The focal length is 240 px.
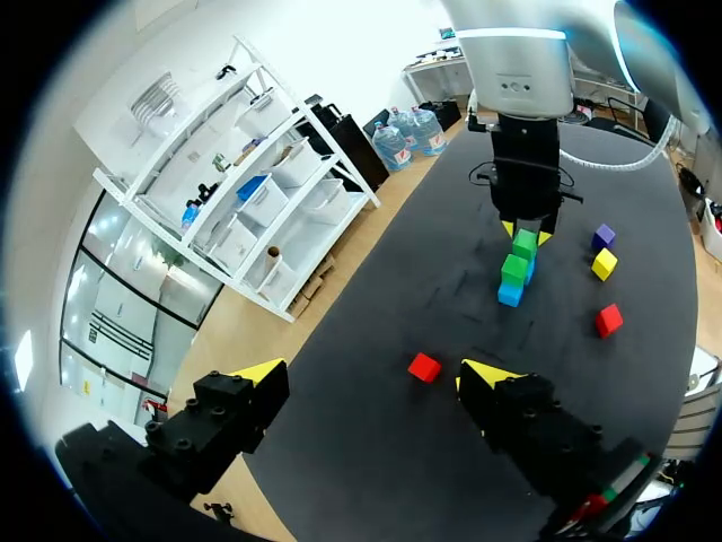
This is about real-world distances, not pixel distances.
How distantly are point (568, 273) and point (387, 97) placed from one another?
237.9 cm

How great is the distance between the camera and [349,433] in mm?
312

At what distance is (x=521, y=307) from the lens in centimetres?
28.7

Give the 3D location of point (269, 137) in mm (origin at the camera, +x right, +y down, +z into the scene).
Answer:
(-583, -786, 1086)

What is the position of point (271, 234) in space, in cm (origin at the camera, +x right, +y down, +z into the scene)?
(-59.9, -24.9, 130.8)

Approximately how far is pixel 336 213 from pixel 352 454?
1.499 metres

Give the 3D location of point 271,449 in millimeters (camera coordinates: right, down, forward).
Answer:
(-199, 343, 345)

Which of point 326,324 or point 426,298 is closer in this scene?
point 426,298

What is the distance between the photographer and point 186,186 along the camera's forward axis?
3.847ft

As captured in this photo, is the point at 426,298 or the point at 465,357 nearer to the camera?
the point at 465,357

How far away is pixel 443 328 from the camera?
33.6cm

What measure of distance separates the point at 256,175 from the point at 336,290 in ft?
3.308

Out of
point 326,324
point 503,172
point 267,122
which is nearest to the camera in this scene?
point 503,172

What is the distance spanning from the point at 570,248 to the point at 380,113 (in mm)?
2186

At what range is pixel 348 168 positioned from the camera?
4.992 feet

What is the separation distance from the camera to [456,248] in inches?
15.64

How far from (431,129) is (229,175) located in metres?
1.481

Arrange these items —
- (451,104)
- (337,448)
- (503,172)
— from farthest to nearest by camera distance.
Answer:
(451,104) > (337,448) > (503,172)

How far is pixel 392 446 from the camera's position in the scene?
27.2 cm

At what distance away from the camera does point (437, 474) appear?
0.220 meters

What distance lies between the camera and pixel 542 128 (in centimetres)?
14.0

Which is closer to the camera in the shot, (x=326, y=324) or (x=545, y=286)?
(x=545, y=286)

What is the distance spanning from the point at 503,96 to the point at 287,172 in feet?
4.561
